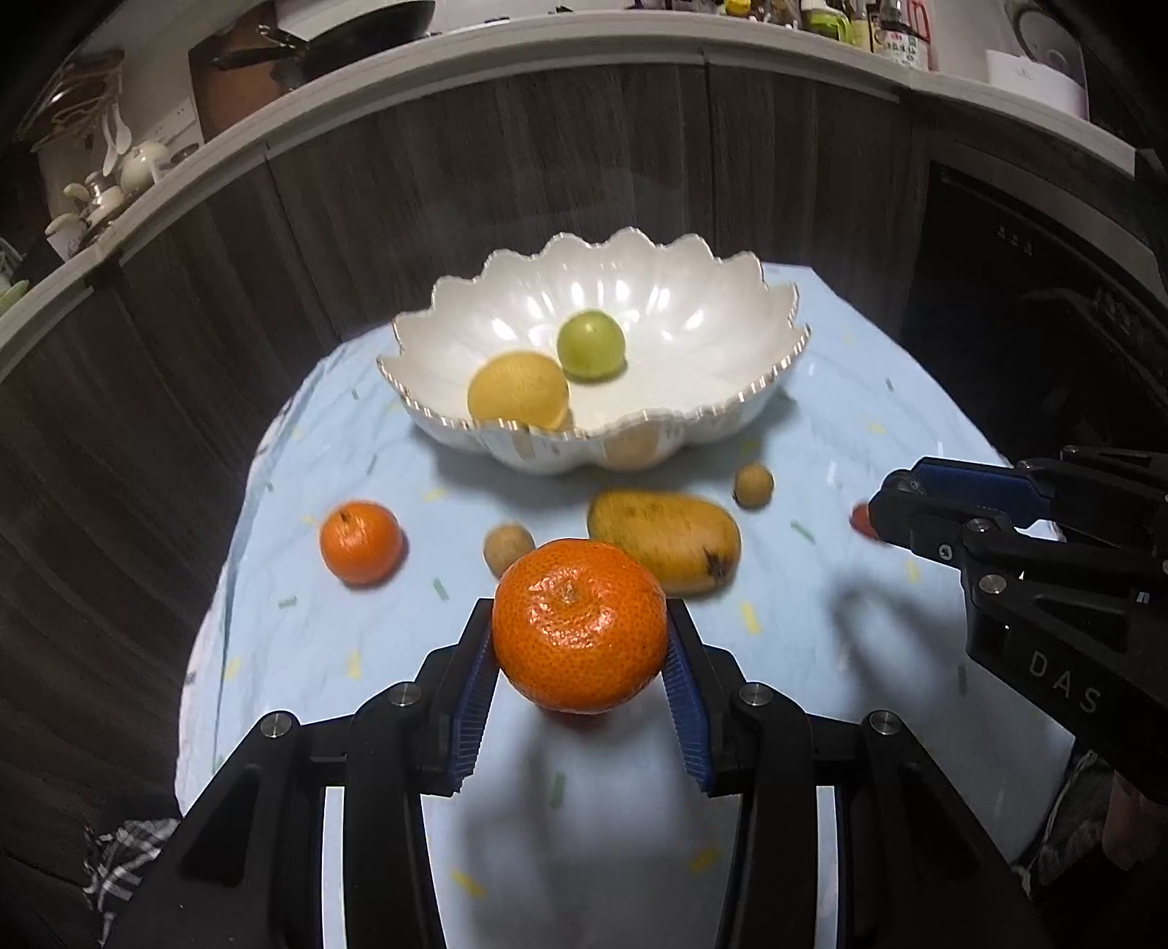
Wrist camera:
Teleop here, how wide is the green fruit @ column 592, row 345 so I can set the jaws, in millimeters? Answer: About 47 millimeters.
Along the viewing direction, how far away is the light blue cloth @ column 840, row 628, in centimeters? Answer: About 17.4 centimeters.
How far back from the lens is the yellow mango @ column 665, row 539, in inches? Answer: About 7.3 inches.
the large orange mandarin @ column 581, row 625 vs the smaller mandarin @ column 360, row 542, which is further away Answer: The smaller mandarin.
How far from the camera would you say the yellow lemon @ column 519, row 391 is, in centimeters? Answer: About 24.1 centimeters.
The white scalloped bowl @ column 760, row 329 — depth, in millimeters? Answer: About 283 millimeters.
